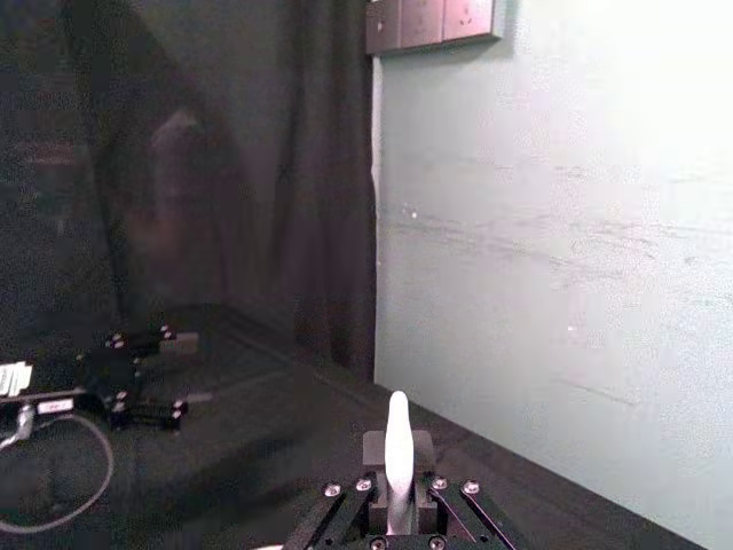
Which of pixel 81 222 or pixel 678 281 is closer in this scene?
pixel 678 281

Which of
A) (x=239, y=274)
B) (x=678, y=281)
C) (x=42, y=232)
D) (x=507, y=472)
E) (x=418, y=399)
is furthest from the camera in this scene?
(x=418, y=399)

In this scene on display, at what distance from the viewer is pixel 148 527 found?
1.225 feet

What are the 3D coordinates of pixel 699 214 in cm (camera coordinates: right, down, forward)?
(43.1, -7.9, 57.8)

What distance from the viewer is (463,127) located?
30.89 inches

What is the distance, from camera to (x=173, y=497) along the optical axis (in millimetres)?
404

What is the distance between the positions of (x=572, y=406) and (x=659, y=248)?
0.950 feet

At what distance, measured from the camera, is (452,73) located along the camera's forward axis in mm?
779

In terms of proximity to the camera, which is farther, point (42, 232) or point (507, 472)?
point (42, 232)

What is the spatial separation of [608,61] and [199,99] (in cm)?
64.1

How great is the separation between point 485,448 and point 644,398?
0.34m

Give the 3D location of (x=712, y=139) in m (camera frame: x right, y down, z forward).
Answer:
(0.430, -0.169, 0.554)

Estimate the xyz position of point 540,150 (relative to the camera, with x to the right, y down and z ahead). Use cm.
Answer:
(27.2, -19.5, 70.1)

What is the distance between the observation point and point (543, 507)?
40.0 cm

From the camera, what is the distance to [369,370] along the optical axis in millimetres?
1019

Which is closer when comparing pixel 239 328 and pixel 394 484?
pixel 394 484

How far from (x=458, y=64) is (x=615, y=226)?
14.67 inches

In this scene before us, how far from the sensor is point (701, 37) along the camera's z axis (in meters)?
0.54

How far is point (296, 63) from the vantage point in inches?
32.70

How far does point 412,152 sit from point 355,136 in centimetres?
11.8

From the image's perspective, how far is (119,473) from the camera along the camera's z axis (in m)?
0.43

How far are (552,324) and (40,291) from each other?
83.7 cm

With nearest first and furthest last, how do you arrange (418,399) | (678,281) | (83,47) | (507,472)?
(507,472) < (678,281) < (83,47) < (418,399)
